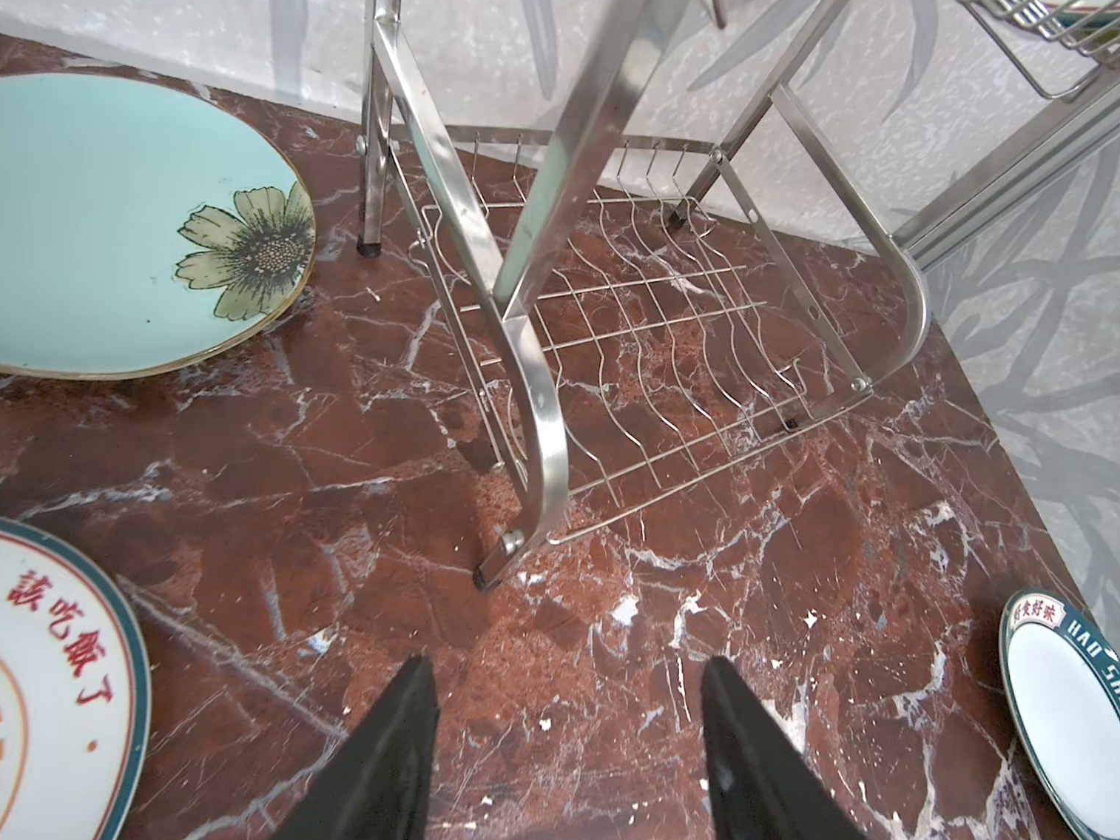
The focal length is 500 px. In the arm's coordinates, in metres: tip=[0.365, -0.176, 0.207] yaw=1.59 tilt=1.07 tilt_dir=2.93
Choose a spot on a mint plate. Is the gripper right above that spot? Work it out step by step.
Mint plate: at (44, 223)
Going straight down, the gripper lands at: (413, 720)
Error right in the image ≈ -0.231 m
Error up in the image ≈ 0.213 m
Image right, in the arm's axes = (cos(yaw), sin(yaw)) = (cos(1.59), sin(1.59)) = (-0.019, 1.000)
Image up, in the arm's axes = (-sin(yaw), cos(yaw)) = (-1.000, -0.019)
Move = error right * image right + error up * image up = -0.231 * (-0.019, 1.000) + 0.213 * (-1.000, -0.019) = (-0.209, -0.235) m
New position = tip + move = (0.365, -0.176) + (-0.209, -0.235) = (0.156, -0.411) m
Length of the move = sqrt((-0.209)^2 + (-0.235)^2) = 0.314 m
Lined up (within 0.02 m)? 0.314 >= 0.02, so no
